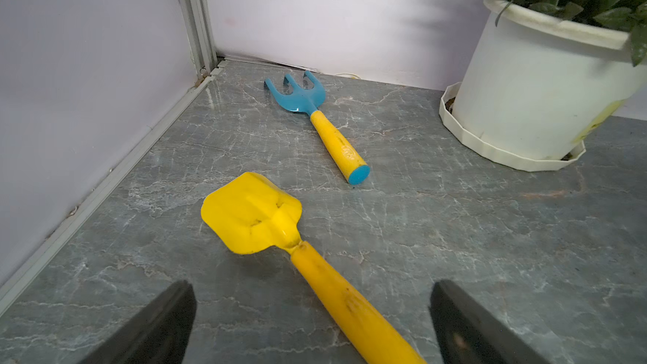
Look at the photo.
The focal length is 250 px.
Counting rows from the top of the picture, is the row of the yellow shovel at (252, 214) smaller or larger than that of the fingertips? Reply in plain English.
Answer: The row number is smaller for the yellow shovel at (252, 214).
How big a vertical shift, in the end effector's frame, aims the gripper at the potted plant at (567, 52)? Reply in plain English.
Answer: Move 6.4 cm up.
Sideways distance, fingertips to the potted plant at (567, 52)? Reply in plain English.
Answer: 21.6 cm right, approximately.
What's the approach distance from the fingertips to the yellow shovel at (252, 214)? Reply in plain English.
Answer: 9.5 cm more.
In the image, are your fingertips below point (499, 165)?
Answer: Yes.
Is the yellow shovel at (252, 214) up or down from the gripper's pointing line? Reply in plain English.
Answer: In the tool frame, the vertical direction toward the yellow shovel at (252, 214) is down.
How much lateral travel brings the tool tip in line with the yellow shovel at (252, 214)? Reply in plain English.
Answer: Roughly 4.5 cm left for the yellow shovel at (252, 214).
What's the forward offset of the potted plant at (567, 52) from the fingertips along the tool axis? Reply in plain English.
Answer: Close to 15.6 cm.
